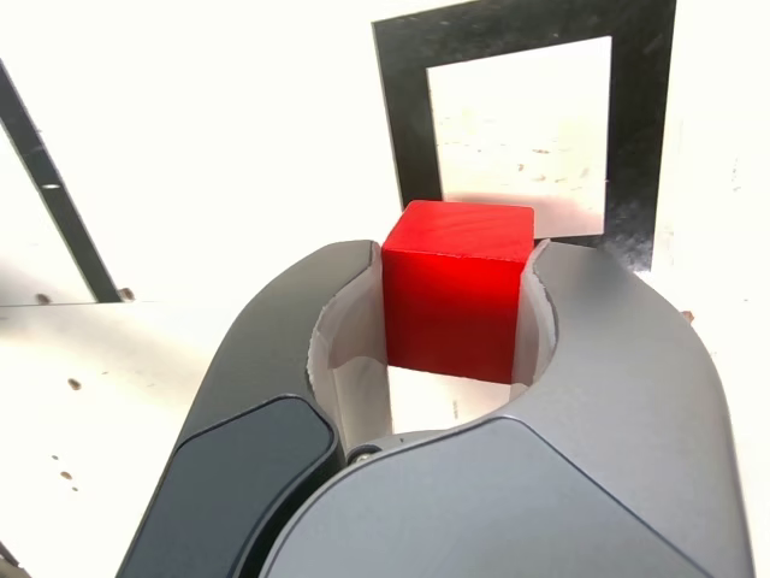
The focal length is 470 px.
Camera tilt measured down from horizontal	58°
